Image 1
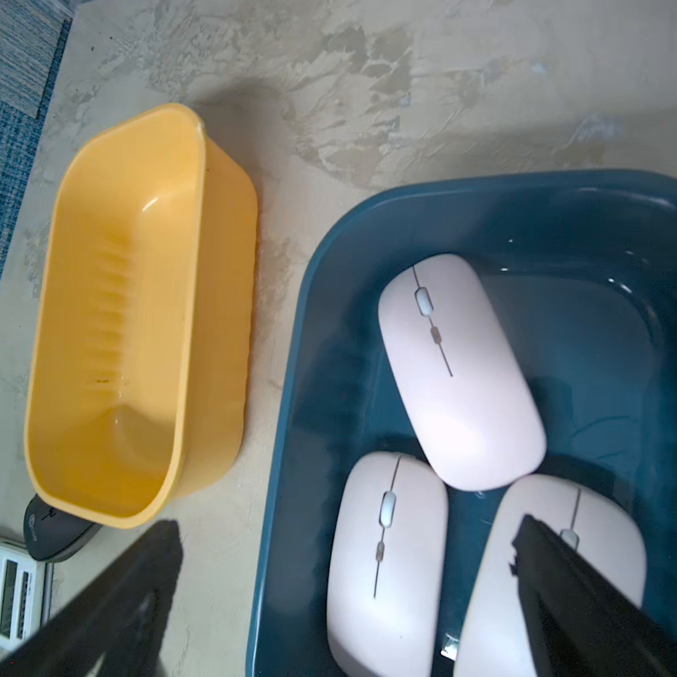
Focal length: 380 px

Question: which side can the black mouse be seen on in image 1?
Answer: left

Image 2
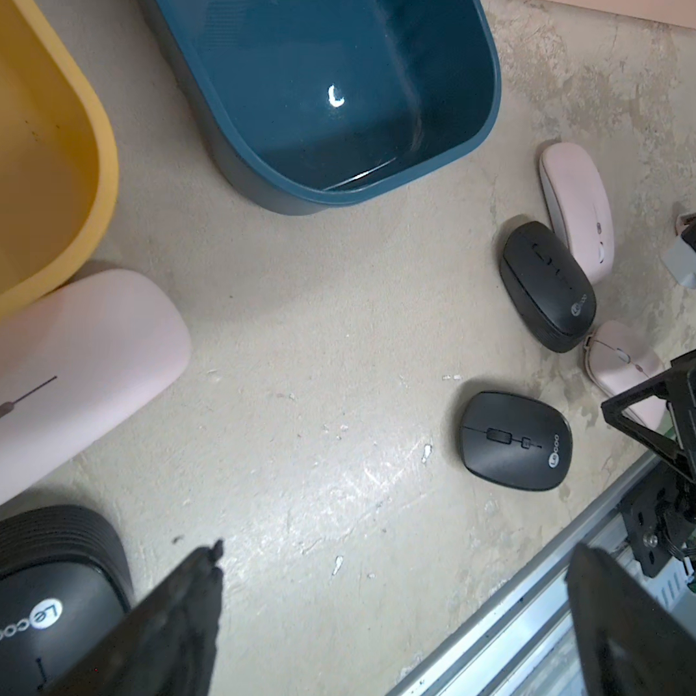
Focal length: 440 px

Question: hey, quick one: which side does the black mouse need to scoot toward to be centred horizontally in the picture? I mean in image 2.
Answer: left

